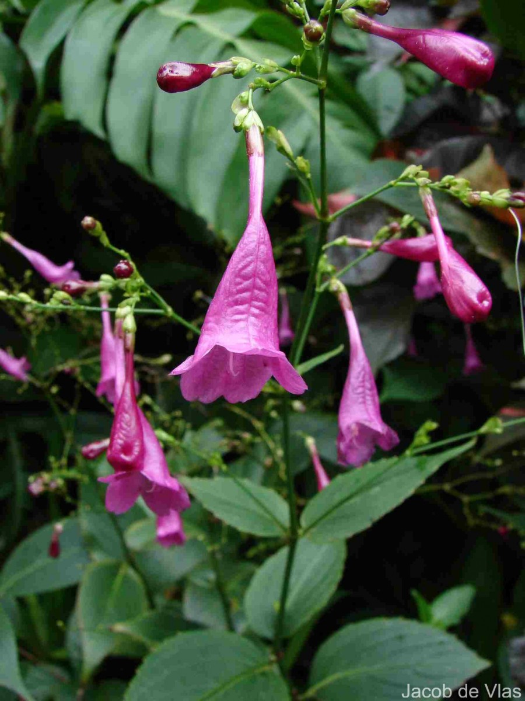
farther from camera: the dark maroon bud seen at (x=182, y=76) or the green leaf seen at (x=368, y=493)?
The green leaf.
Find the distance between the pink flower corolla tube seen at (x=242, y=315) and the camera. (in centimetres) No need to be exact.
Approximately 12 cm.
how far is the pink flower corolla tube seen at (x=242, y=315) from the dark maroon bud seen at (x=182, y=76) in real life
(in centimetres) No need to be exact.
Approximately 3 cm.
